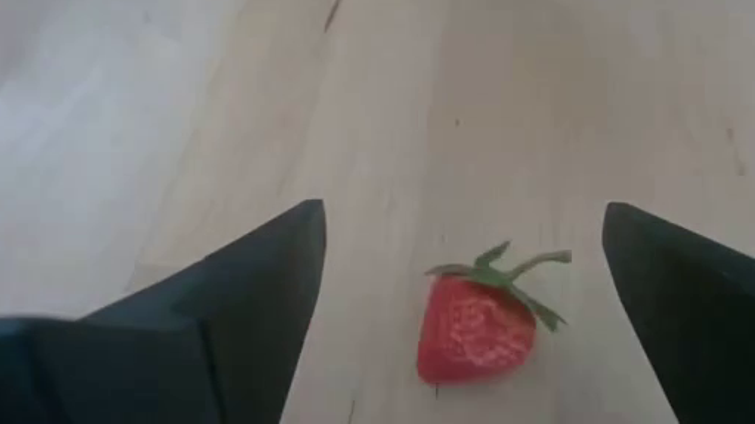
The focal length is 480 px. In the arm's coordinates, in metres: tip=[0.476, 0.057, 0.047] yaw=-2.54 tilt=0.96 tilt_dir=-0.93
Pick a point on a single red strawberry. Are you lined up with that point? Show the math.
Single red strawberry: at (473, 325)
Spot straight below the gripper: (460, 282)
Offset right in the picture ≈ 0.003 m
Offset up in the picture ≈ -0.012 m
Picture right, in the arm's axes = (cos(yaw), sin(yaw)) = (cos(-2.54), sin(-2.54)) = (-0.824, -0.566)
Picture up, in the arm's axes = (-sin(yaw), cos(yaw)) = (0.566, -0.824)
Move = offset right * picture right + offset up * picture up = 0.003 * (-0.824, -0.566) + (-0.012) * (0.566, -0.824) = (-0.009, 0.008) m
Goal = tip + move = (0.476, 0.057) + (-0.009, 0.008) = (0.467, 0.065) m
Distance to move = sqrt((-0.009)^2 + 0.008^2) = 0.012 m
Lined up (within 0.02 m)? 0.012 < 0.02, so yes
